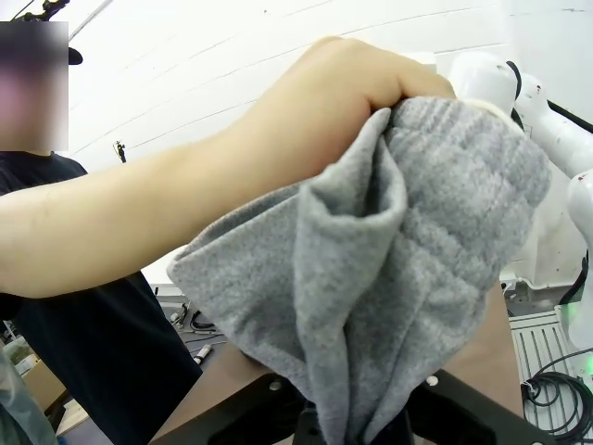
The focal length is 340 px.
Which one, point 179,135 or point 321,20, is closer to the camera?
point 321,20

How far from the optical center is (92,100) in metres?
2.163

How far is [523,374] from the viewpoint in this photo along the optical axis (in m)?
0.501

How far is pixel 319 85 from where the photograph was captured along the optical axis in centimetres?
12.9

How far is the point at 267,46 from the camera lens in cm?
163.2

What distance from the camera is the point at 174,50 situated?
1780 millimetres

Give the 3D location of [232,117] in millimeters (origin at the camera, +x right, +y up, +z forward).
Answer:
(-376, 641, 1871)

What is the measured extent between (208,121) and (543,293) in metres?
2.239

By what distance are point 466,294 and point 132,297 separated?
0.608 metres

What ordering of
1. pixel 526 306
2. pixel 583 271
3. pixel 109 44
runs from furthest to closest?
pixel 109 44 → pixel 526 306 → pixel 583 271

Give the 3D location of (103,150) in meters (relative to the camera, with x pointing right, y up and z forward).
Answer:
(-1.554, 0.614, 2.352)

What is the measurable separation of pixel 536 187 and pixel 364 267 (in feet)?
0.152

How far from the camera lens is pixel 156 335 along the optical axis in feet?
1.881

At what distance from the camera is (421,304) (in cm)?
7.2

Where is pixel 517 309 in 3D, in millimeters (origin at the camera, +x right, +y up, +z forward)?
(1215, -451, 1530)

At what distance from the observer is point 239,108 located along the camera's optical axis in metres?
1.834

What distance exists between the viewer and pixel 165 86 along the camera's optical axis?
191.3cm

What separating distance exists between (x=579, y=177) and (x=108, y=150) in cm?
278.7

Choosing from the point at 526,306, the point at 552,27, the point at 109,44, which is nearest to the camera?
the point at 552,27

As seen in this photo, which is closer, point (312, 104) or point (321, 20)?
point (312, 104)

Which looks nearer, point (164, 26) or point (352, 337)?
point (352, 337)

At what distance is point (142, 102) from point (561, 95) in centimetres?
250.9
